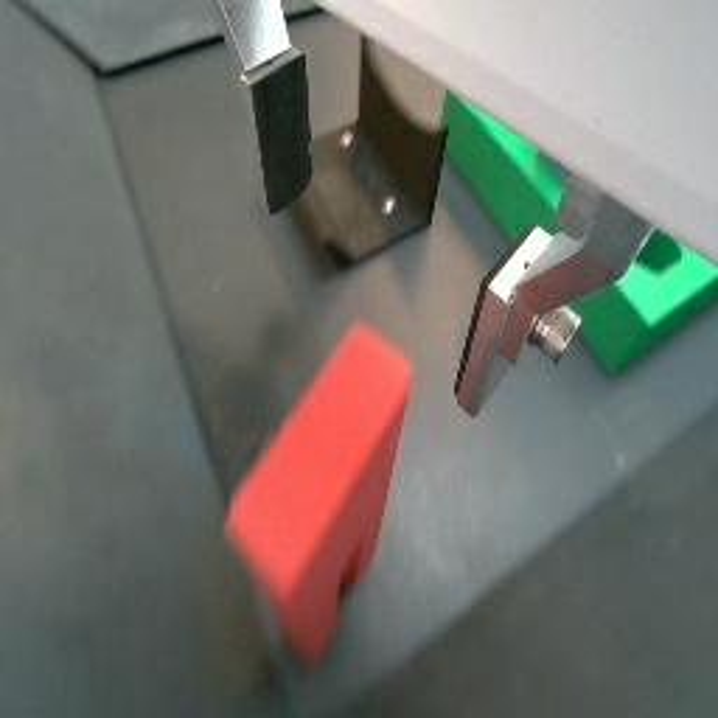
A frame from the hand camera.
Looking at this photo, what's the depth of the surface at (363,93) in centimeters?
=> roughly 40 centimeters
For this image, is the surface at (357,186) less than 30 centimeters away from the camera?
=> no
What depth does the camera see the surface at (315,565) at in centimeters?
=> roughly 13 centimeters
